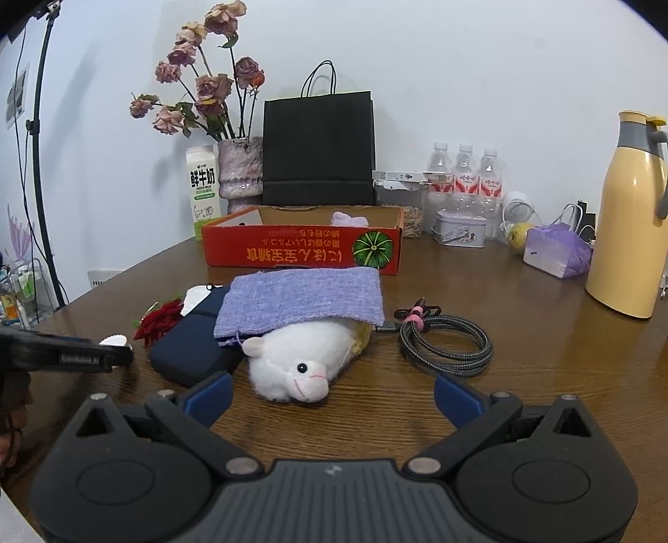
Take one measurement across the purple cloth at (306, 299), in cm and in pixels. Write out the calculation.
Physical size ≈ 13.6 cm
Edges: (219, 311), (380, 290)
Size in the image = √((380 − 219)² + (311 − 290)²) = 162 px
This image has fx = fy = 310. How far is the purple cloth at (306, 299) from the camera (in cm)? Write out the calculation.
Distance = focal length × physical size / size in the image = 310 × 13.6 / 162 = 26.0 cm
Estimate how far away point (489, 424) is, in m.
0.069
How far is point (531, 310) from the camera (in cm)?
34.0
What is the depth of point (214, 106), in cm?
53.4
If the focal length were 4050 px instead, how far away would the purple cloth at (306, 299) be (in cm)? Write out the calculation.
Distance = focal length × physical size / size in the image = 4050 × 13.6 / 162 = 340.0 cm
